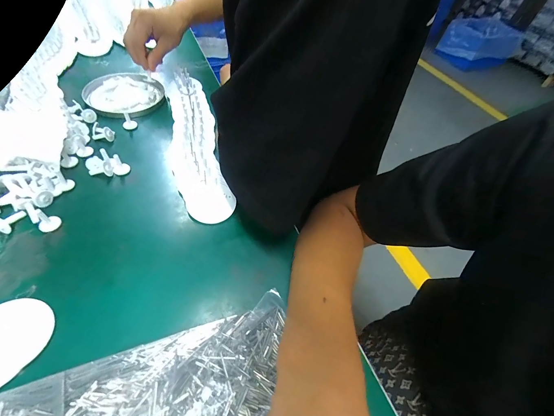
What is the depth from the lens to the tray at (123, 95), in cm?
46.3
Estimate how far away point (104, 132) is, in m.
0.376
